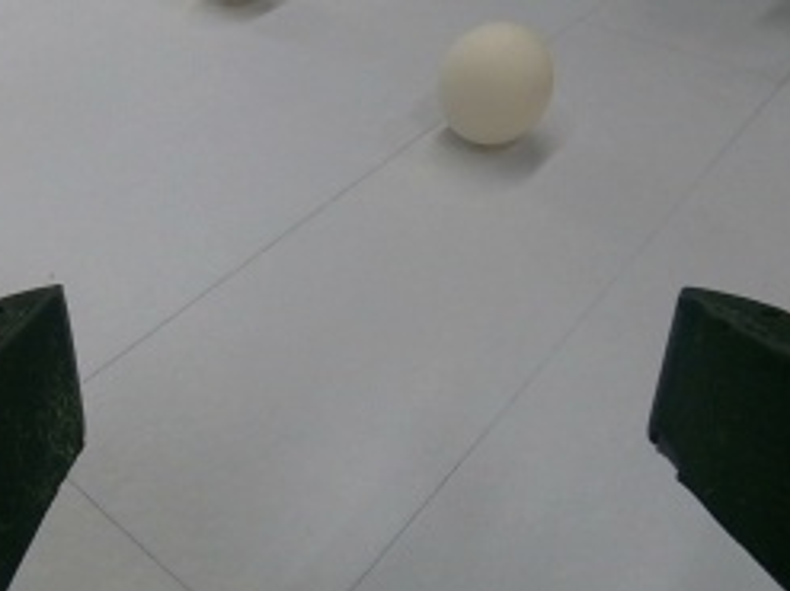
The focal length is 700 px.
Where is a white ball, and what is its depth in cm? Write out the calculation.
Position in the image: (500, 84)
Edges: (439, 84), (551, 84)
Span in the image = 551 - 439 = 112 px
Physical span ≈ 3.7 cm
Depth = focal length × physical span / span in the image = 700 × 3.7 / 112 = 23.1 cm
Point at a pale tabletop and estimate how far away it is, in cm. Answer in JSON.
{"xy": [174, 206], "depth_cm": 23.4}
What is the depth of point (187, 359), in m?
0.19
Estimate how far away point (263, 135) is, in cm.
26.1
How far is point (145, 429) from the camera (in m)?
0.17
